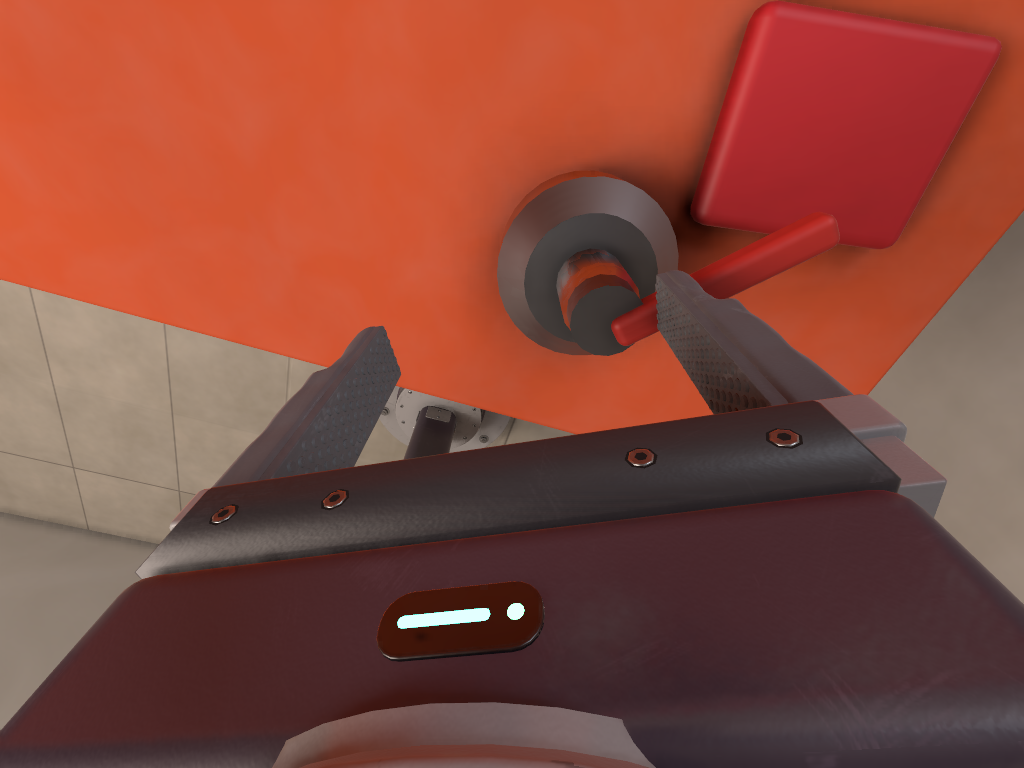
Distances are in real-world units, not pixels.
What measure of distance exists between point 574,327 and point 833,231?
10.1cm

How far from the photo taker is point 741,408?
0.349 ft

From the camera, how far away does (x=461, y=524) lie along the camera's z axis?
6.4cm

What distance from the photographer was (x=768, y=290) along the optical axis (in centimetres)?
28.6

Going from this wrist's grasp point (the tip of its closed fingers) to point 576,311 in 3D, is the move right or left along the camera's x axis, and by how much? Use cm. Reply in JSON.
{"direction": "right", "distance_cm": 2.4}

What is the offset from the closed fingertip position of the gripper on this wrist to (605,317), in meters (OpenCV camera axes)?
(0.036, -0.004, 0.002)

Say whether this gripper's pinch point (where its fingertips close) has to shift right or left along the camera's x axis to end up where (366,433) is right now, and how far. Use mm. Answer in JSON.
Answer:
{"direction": "left", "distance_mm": 54}

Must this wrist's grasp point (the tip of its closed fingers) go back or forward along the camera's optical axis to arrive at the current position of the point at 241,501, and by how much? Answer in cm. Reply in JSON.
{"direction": "back", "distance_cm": 10.5}

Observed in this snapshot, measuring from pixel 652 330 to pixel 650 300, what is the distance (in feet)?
0.041

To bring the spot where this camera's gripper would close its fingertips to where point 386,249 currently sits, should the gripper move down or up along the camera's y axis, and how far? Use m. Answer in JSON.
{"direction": "up", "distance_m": 0.060}

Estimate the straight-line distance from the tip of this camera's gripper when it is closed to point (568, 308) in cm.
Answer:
2.7

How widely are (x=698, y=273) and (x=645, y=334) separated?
0.103 feet

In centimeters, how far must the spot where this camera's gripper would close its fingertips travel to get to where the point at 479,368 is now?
13.7

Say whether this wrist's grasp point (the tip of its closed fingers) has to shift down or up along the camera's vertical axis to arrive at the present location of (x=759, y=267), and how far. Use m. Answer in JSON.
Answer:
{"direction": "up", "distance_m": 0.021}

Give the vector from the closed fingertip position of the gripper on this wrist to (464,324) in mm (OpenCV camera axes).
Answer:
(-36, -17, 117)

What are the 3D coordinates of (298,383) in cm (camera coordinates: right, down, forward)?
(-56.1, -0.1, 116.6)

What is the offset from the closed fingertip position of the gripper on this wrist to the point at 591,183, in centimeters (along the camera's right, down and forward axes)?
(3.6, -7.6, 3.7)

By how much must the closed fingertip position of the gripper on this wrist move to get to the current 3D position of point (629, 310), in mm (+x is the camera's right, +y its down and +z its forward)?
(46, -7, 0)

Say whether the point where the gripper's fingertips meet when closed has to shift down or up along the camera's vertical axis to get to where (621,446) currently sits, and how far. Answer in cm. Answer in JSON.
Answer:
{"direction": "down", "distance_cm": 3.4}

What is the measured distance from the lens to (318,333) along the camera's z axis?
306 millimetres
